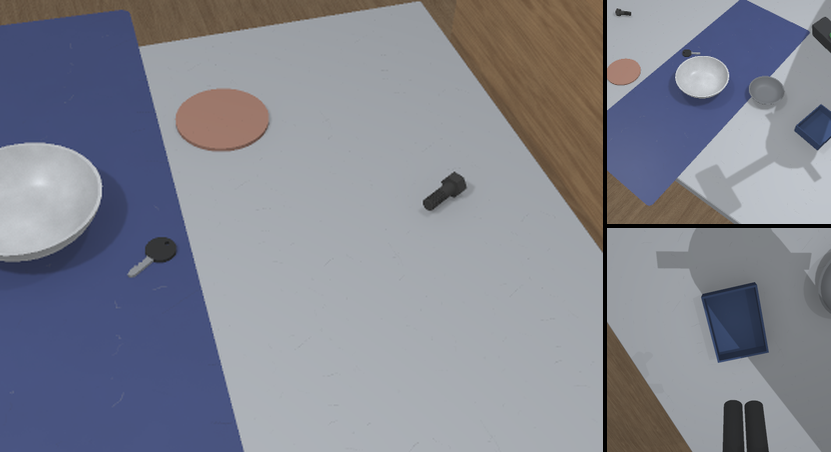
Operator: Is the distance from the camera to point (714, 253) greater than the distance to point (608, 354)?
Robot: No.
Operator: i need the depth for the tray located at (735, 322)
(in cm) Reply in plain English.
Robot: The range from the camera to the tray located at (735, 322) is 33.0 cm.
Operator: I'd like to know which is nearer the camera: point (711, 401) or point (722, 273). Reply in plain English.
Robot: Of point (711, 401) and point (722, 273), the lower depth value goes to point (722, 273).
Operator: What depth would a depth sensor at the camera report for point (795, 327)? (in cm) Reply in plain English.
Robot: Seen from the camera, point (795, 327) lies at a depth of 33.4 cm.
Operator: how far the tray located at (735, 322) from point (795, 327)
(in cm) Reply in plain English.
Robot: The segment joining the tray located at (735, 322) and point (795, 327) has a length of 8.2 cm.
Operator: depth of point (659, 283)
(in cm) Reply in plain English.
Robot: Point (659, 283) appears at a camera distance of 31.7 cm.
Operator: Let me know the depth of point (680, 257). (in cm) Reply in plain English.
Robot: The distance from the camera to point (680, 257) is 30.5 cm.
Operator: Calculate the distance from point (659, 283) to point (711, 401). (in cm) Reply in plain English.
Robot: A string stretched from point (659, 283) to point (711, 401) would measure 19.0 cm.
